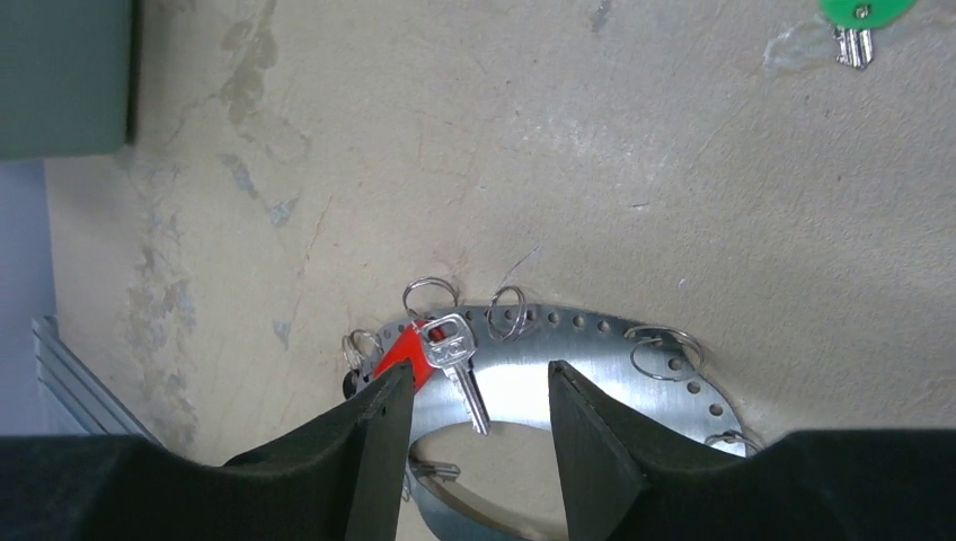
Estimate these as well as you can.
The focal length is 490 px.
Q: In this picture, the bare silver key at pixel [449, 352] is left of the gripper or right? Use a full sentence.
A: From the hand's current position, the bare silver key at pixel [449, 352] is to the left.
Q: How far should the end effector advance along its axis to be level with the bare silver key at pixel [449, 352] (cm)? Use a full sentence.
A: Only counting the approach direction, the bare silver key at pixel [449, 352] is forward of the fingertip plane by 3.8 centimeters.
